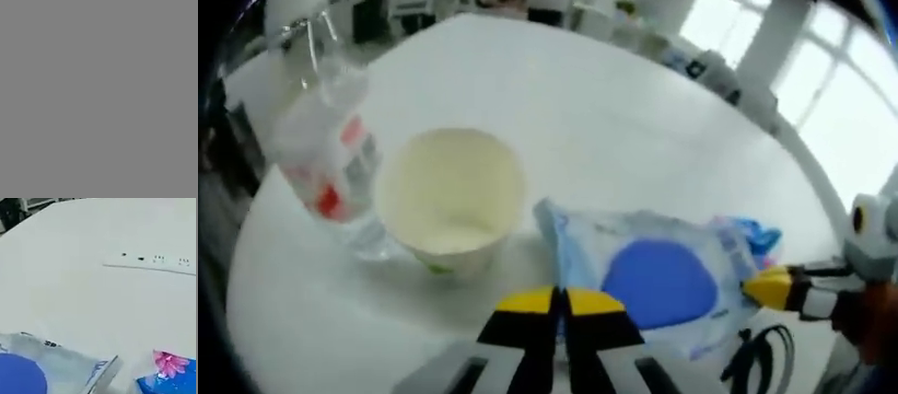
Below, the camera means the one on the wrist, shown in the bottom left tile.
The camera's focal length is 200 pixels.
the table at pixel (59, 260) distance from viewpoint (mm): 373
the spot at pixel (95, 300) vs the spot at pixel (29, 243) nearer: spot at pixel (95, 300)
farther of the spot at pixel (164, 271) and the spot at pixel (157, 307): spot at pixel (164, 271)
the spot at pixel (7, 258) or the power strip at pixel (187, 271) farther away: spot at pixel (7, 258)
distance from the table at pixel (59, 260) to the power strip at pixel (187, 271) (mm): 223
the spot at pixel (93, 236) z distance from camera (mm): 440
